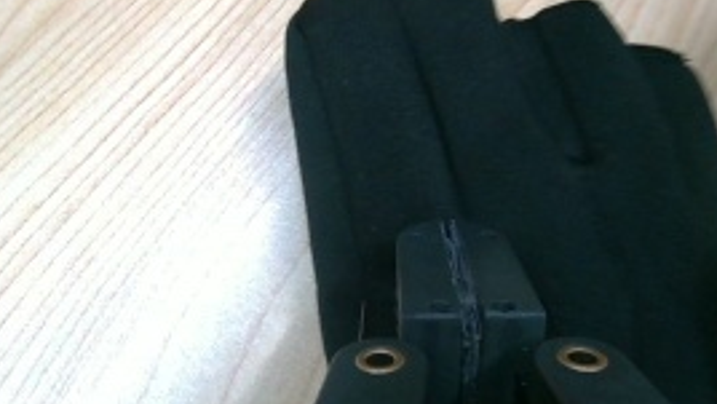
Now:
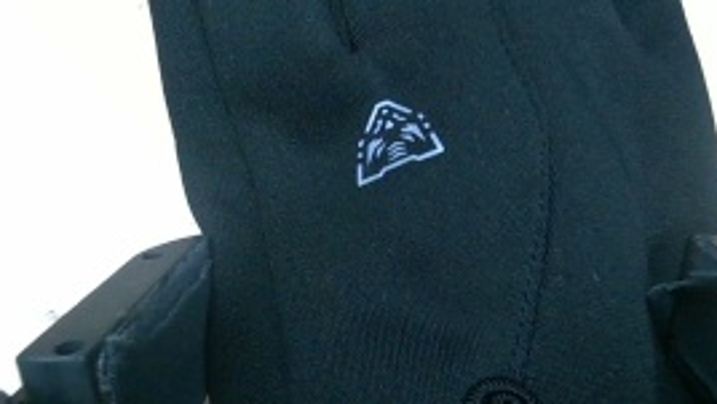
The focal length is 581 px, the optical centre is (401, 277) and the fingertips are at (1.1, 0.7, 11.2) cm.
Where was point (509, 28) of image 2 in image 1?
[599, 211]
